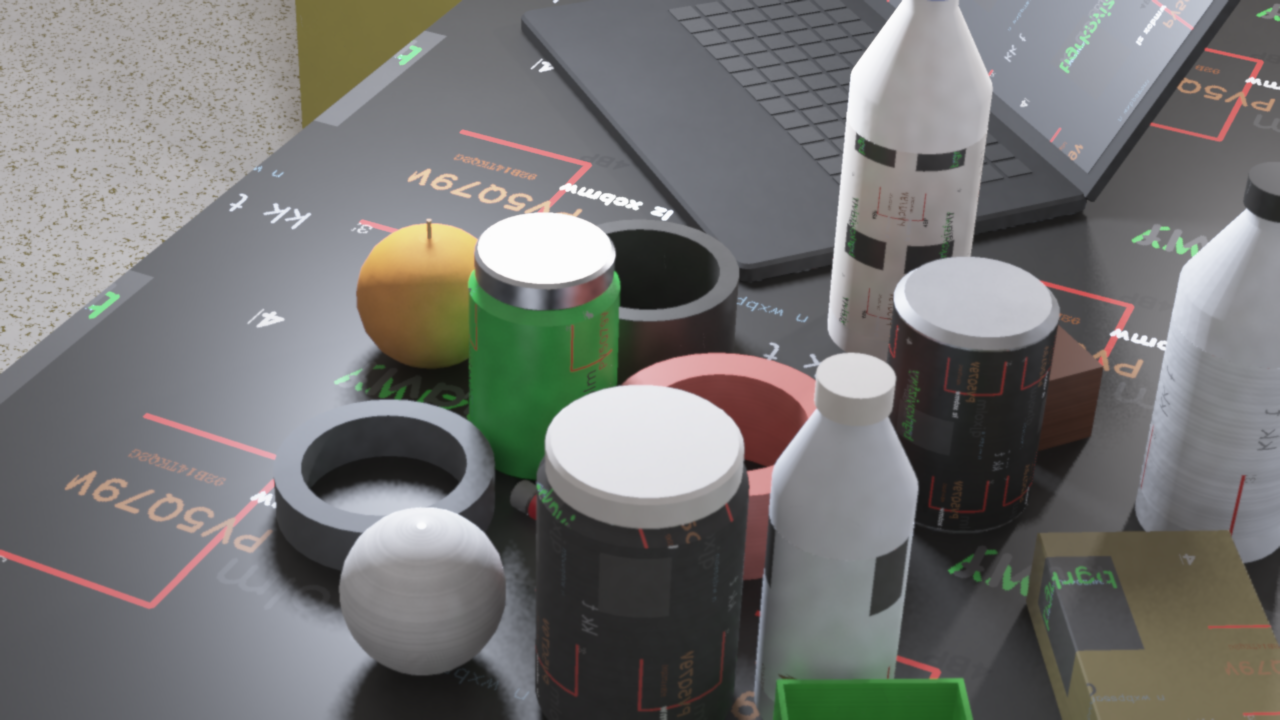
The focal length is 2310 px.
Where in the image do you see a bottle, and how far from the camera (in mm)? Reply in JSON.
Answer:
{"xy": [837, 537], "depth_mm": 886}

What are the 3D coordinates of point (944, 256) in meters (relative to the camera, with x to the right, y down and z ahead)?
(0.151, -0.051, 1.145)

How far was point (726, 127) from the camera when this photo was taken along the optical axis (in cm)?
135.6

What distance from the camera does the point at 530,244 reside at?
1.051 meters

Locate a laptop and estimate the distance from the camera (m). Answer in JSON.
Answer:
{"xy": [781, 93], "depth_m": 1.393}

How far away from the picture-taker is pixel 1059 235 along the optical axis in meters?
1.290

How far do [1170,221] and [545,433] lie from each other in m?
0.435

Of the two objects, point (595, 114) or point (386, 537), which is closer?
point (386, 537)

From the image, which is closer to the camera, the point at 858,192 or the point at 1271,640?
the point at 1271,640

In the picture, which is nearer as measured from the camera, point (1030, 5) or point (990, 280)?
point (990, 280)

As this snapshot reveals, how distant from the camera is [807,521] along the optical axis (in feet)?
2.912

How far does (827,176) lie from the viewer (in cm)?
131.2

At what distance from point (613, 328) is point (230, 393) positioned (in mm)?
209

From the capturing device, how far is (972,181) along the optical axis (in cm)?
113.1

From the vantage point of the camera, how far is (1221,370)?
3.284 feet

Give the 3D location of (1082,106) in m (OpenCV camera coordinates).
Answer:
(0.255, -0.146, 1.326)

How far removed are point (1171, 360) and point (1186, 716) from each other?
18.3cm

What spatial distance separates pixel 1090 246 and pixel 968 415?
29.2 cm

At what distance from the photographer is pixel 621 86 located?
1.394 m
